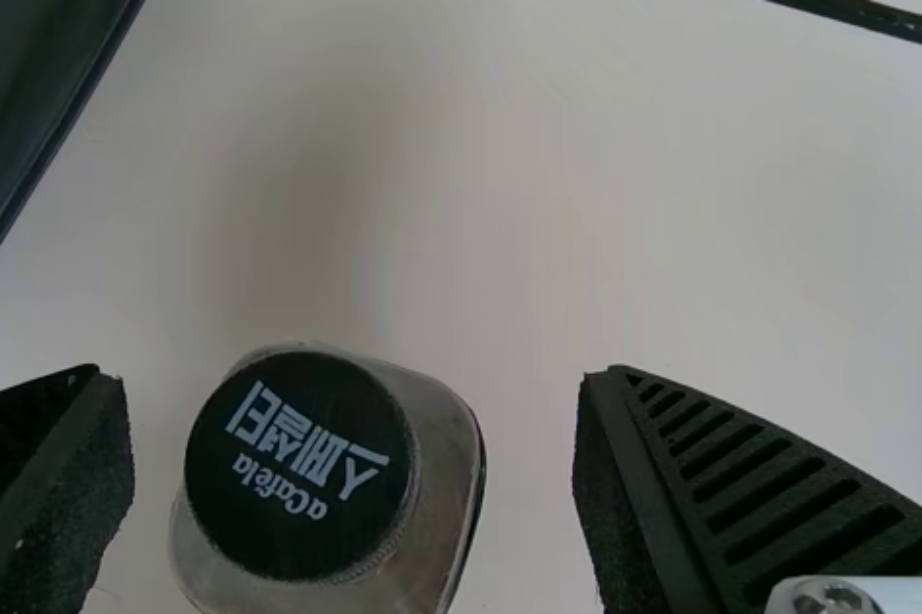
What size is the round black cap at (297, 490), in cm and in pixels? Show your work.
True size ≈ 3.6 cm
Endpoints: (297, 350), (297, 579)
Size in pixels = 579 − 350 = 229 px
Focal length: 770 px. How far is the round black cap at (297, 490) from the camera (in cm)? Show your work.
Distance from the camera = focal length × true size / size in pixels = 770 × 3.6 / 229 = 12.1 cm
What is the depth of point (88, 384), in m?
0.113
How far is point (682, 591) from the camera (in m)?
0.078
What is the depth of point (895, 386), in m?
0.290
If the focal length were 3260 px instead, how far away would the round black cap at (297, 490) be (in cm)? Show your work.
Distance from the camera = focal length × true size / size in pixels = 3260 × 3.6 / 229 = 51.2 cm
